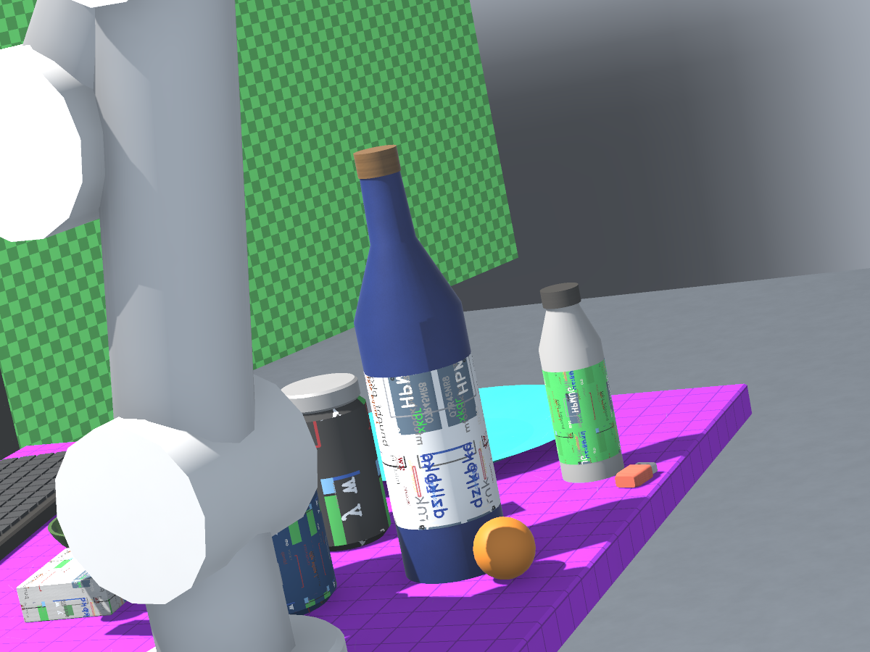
In this photo, does the bottle near (578, 389) lie less than 0.7 metres from the point the shot was taken from?

No.

Along the viewing direction, how far away is the jar near (343, 459)?

1.57 metres.

Which is at less depth: pixel (251, 465) or pixel (325, 6)?

Pixel (251, 465).

Report the point-to-point distance between pixel (296, 465) and the jar near (343, 459).

0.29 metres.

which one closer to camera, the ball near (504, 548) or pixel (239, 69)?

The ball near (504, 548).

Work out how far pixel (480, 383) is from the camera's viewpoint.

5.70 metres.

Estimate the true distance between the bottle near (578, 389) and the ball near (504, 548).

0.23 metres.

What depth does the camera see pixel (297, 510) at?

1.30 metres.

